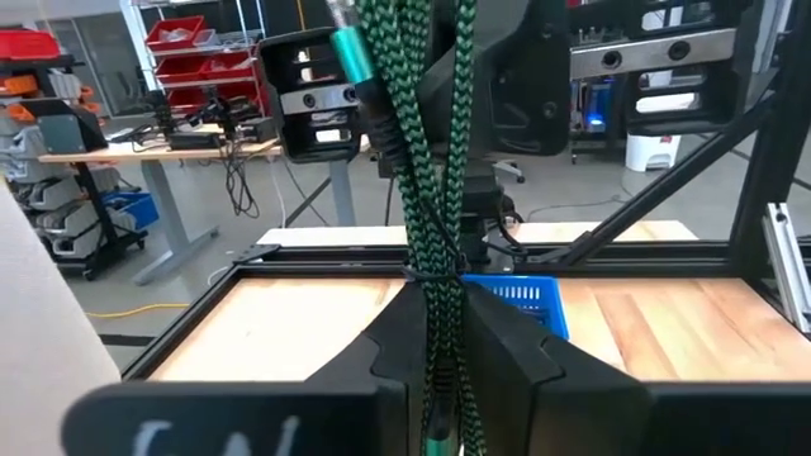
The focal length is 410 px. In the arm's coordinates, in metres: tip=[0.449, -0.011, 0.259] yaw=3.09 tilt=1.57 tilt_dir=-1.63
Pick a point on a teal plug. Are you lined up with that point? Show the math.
Teal plug: pixel (351, 51)
Spot straight below the gripper: (446, 303)
Offset right in the picture ≈ -0.018 m
Offset up in the picture ≈ -0.004 m
Picture right, in the arm's axes = (cos(yaw), sin(yaw)) = (cos(3.09), sin(3.09)) = (-0.999, 0.052)
Picture up, in the arm's axes = (-sin(yaw), cos(yaw)) = (-0.052, -0.999)
Move = offset right * picture right + offset up * picture up = -0.018 * (-0.999, 0.052) + (-0.004) * (-0.052, -0.999) = (0.018, 0.003) m
Goal = tip + move = (0.449, -0.011) + (0.018, 0.003) = (0.467, -0.008) m
Length of the move = sqrt(0.018^2 + 0.003^2) = 0.018 m
Lined up (within 0.02 m)? 0.018 < 0.02, so yes
